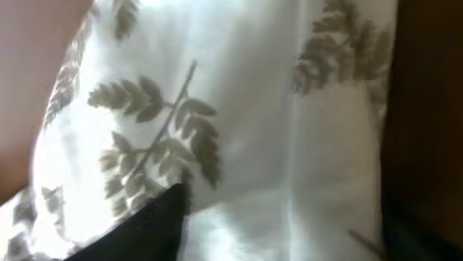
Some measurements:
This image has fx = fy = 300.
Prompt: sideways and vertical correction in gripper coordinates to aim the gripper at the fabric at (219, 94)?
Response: Left 0.6 in and up 1.4 in.

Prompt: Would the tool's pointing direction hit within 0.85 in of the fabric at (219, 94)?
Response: No.

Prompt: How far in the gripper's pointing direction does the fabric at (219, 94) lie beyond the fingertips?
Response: 0.3 in.

